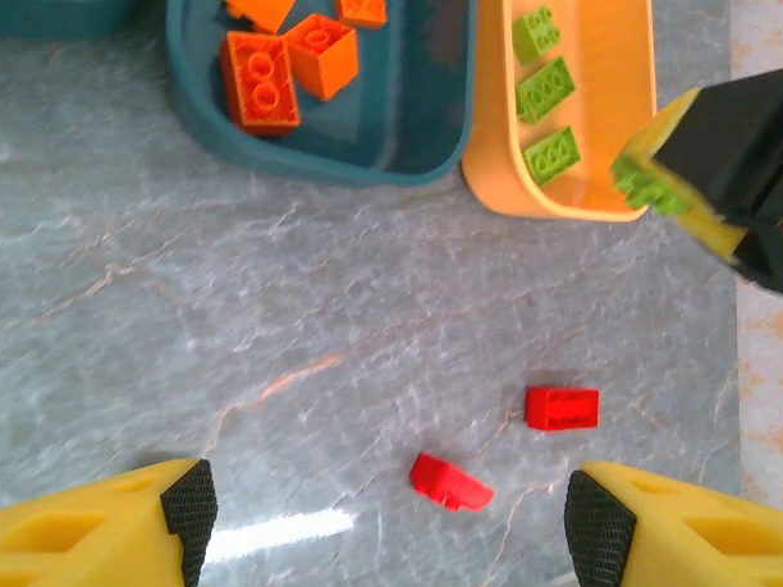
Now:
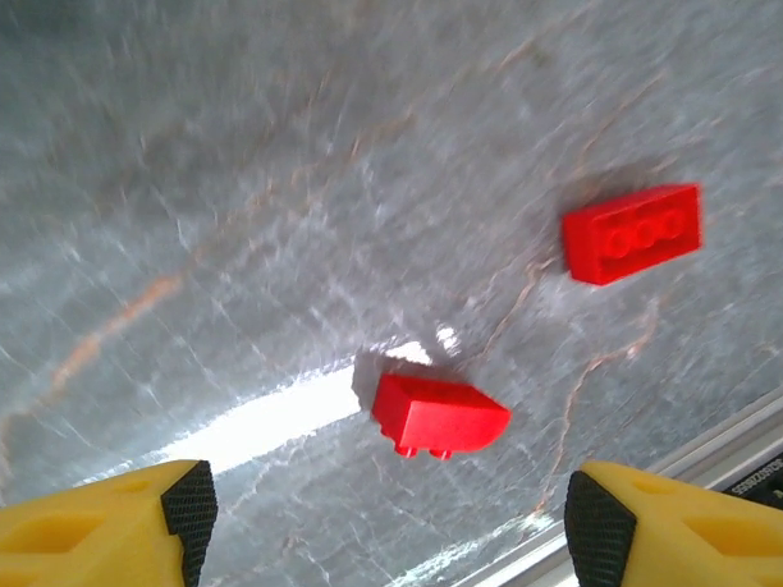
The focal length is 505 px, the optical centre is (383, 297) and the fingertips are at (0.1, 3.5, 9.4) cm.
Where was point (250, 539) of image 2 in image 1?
[317, 545]
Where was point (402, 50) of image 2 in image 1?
[472, 277]
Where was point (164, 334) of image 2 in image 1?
[323, 387]
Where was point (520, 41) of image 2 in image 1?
[523, 290]
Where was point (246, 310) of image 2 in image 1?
[366, 387]
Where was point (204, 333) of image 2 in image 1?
[341, 393]
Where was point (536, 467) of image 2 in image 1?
[487, 554]
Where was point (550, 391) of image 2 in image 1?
[504, 499]
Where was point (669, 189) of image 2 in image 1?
[584, 388]
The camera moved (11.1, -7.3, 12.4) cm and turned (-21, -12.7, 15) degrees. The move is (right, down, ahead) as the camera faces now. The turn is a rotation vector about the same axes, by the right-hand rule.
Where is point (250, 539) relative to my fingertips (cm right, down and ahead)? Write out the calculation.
In image 1: (317, 545)
Lens distortion: small
With the camera's turn undone = (317, 545) rotated by (21, 12.7, -15) degrees = (468, 338)
Parallax in x = 468 − 250 = 218 px
Pixels from centre = 468 − 383 = 85 px
Depth = (focal length × move right − pixels from centre × move ahead) ÷ parallax = (505 × 11.1 − 85 × 12.4) ÷ 218 = (5605.5 − 1054) ÷ 218 = 4551.5 ÷ 218 = 20.9 cm
Right of the camera = (x − centre x) × depth ÷ focal length = (250 − 383) × 20.9 ÷ 505 = -5.5 cm
Down from the camera = (y − centre y) × depth ÷ focal length = (539 − 297) × 20.9 ÷ 505 = 10.0 cm
From the fingertips = (right, down, depth) − fingertips = (-5.5, 10.0, 20.9) − (0.1, 3.5, 9.4) = (-5.6, 6.5, 11.5) cm
Between the fingers? no
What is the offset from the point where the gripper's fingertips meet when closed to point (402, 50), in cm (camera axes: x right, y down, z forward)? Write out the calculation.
In image 1: (472, 277)
Lens distortion: small
With the camera's turn undone = (472, 277) rotated by (21, 12.7, -15) degrees = (573, 29)
Parallax in x = 573 − 402 = 171 px
Pixels from centre = 573 − 383 = 190 px
Depth = (focal length × move right − pixels from centre × move ahead) ÷ parallax = (505 × 11.1 − 190 × 12.4) ÷ 171 = (5605.5 − 2356) ÷ 171 = 3249.5 ÷ 171 = 19.0 cm
Right of the camera = (x − centre x) × depth ÷ focal length = (402 − 383) × 19.0 ÷ 505 = 0.7 cm
Down from the camera = (y − centre y) × depth ÷ focal length = (50 − 297) × 19.0 ÷ 505 = -9.3 cm
From the fingertips = (right, down, depth) − fingertips = (0.7, -9.3, 19.0) − (0.1, 3.5, 9.4) = (0.6, -12.8, 9.6) cm
Between the fingers? no
